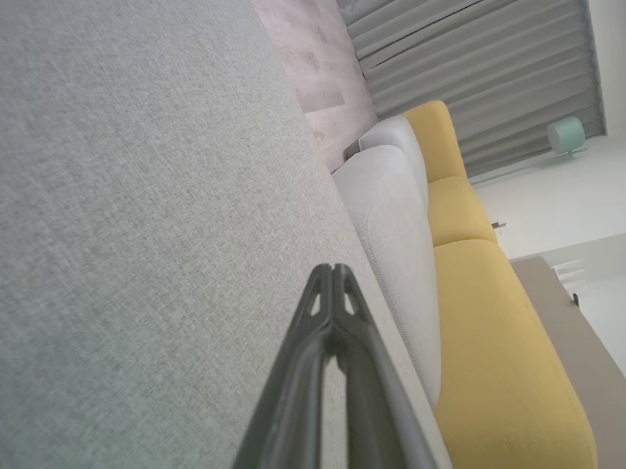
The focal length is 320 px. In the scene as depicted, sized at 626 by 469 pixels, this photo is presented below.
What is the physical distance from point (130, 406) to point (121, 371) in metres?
0.013

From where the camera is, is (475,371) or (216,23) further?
(475,371)

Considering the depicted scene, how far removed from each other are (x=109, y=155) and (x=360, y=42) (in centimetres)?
369.9

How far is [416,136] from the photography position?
2670 mm

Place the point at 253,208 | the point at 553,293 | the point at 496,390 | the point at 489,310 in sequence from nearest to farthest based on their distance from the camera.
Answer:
the point at 253,208, the point at 496,390, the point at 489,310, the point at 553,293

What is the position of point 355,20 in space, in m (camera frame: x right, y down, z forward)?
(0.417, -2.125, 3.182)

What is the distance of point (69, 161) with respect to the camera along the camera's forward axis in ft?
0.406

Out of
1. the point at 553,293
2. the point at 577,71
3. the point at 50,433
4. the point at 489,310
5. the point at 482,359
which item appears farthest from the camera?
the point at 577,71

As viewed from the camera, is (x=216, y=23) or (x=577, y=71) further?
(x=577, y=71)

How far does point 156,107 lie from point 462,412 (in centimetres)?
92.9

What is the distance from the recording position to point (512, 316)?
101.6cm

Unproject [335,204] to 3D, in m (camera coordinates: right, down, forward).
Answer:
(0.027, -0.036, 0.376)

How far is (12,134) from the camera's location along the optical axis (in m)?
0.110

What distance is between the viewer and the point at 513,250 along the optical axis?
188.2 centimetres

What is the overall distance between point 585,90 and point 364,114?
220.1cm

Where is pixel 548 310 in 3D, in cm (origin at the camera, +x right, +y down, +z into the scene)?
(107.4, 34.6, 136.6)

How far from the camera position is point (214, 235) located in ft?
0.576

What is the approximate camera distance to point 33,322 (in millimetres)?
100

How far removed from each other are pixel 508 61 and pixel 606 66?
0.850m

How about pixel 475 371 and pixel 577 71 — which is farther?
pixel 577 71

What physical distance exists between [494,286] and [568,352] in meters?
0.383

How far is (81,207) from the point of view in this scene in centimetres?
12.3

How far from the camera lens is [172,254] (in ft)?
0.492
